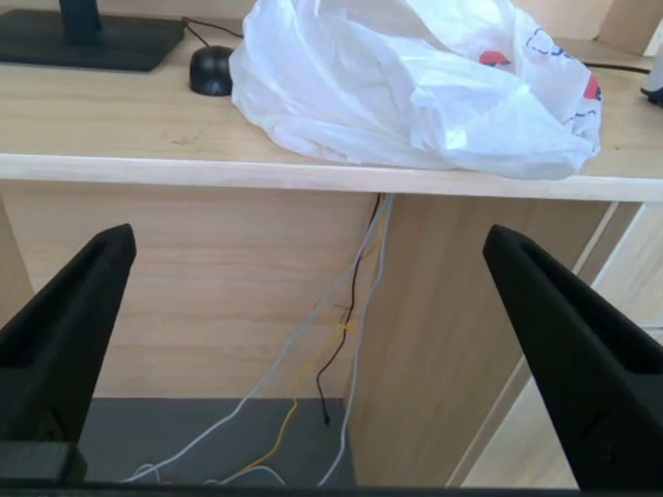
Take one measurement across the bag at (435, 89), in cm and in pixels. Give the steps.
Real size ≈ 30.3 cm
Endpoints: (234, 89), (600, 89)
Size in pixels = 600 − 234 = 366 px
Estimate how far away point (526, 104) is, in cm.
22.0
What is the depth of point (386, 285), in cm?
85.9
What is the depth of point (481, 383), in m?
0.539
